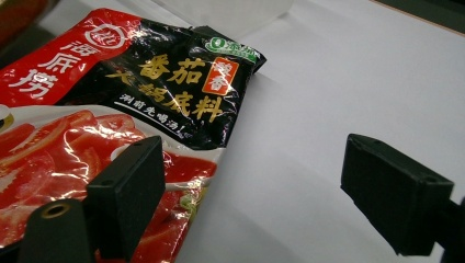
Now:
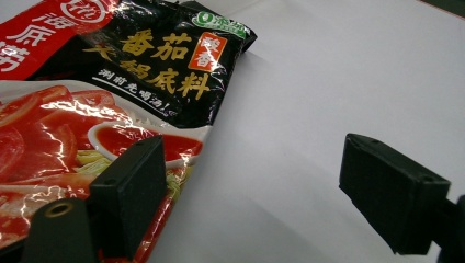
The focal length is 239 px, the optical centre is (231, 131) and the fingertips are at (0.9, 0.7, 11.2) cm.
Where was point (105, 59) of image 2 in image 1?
[126, 84]
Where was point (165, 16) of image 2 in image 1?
[180, 42]
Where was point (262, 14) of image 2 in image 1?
[270, 36]
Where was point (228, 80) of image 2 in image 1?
[240, 103]
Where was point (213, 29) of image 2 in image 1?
[225, 54]
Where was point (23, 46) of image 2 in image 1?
[52, 73]
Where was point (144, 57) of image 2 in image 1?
[160, 81]
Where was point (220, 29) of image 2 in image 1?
[233, 54]
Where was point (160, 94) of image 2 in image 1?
[176, 117]
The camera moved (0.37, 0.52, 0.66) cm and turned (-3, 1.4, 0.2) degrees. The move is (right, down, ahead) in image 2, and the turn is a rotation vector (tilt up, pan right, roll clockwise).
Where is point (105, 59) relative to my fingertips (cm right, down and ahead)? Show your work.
Match in image 1: (126, 84)
Lens distortion: small
Without the rotation = (126, 84) rotated by (3, -1.4, -0.2) degrees = (117, 71)
Disparity in x = 117 - 105 = 12 px
Pixels from centre = 117 - 231 = -114 px
Depth = (focal length * move right - pixels from centre * move ahead) / disparity = (239 * 0.37 - (-114) * 0.66) / 12 = (88.43 - (-75.24)) / 12 = 163.67 / 12 = 13.6 cm
Right of the camera = (x - centre x) * depth / focal length = (105 - 231) * 13.6 / 239 = -7.2 cm
Down from the camera = (y - centre y) * depth / focal length = (59 - 131) * 13.6 / 239 = -4.1 cm
Offset = (right, down, depth) - fingertips = (-7.2, -4.1, 13.6) - (0.9, 0.7, 11.2) = (-8.1, -4.8, 2.4) cm
Would the fingertips close on that exact spot? no
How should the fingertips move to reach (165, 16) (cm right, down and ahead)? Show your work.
Match in image 1: (180, 42)
Lens distortion: small
Without the rotation = (180, 42) rotated by (3, -1.4, -0.2) degrees = (172, 27)
Disparity in y = 27 - 16 = 11 px
Pixels from centre = 27 - 131 = -104 px
Depth = (focal length * move down - pixels from centre * move ahead) / disparity = (239 * 0.52 - (-104) * 0.66) / 11 = (124.28 - (-68.64)) / 11 = 192.92 / 11 = 17.5 cm
Right of the camera = (x - centre x) * depth / focal length = (165 - 231) * 17.5 / 239 = -4.8 cm
Down from the camera = (y - centre y) * depth / focal length = (16 - 131) * 17.5 / 239 = -8.4 cm
Offset = (right, down, depth) - fingertips = (-4.8, -8.4, 17.5) - (0.9, 0.7, 11.2) = (-5.7, -9.1, 6.3) cm
Would the fingertips close on that exact spot? no
